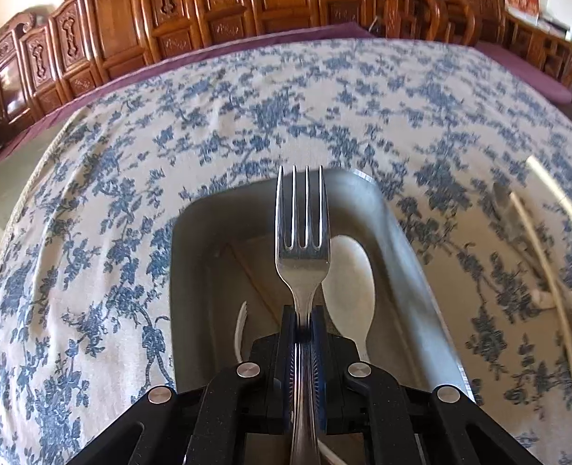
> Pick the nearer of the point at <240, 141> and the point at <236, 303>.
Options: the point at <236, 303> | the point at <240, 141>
the point at <236, 303>
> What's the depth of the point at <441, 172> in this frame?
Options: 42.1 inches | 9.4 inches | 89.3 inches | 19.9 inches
9.4 inches
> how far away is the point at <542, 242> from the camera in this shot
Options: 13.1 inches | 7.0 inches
7.0 inches
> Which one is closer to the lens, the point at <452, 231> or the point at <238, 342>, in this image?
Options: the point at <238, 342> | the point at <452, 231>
the point at <238, 342>
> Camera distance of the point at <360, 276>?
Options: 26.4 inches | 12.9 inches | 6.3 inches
6.3 inches
